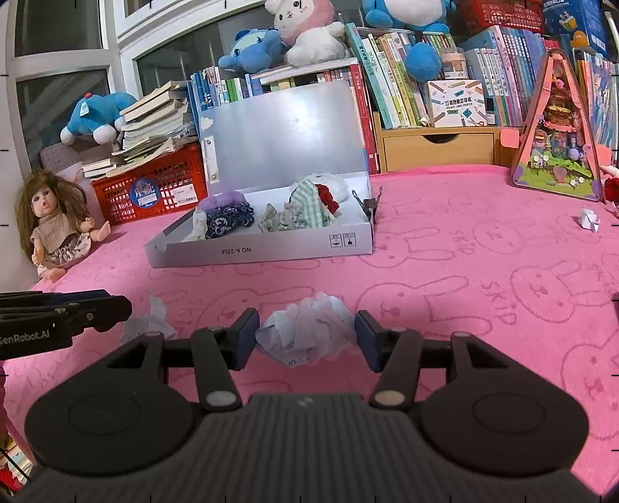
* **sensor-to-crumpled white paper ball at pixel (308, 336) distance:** 12.9 centimetres.
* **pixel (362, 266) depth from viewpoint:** 27.5 centimetres.
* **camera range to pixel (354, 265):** 27.9 centimetres.
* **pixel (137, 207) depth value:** 64.5 centimetres.
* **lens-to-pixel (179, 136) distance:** 50.1 centimetres.
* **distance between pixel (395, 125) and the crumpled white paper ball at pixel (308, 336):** 55.0 centimetres.
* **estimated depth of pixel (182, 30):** 62.2 centimetres.
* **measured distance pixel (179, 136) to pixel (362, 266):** 44.6 centimetres.
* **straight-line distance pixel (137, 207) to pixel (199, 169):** 22.8 centimetres.
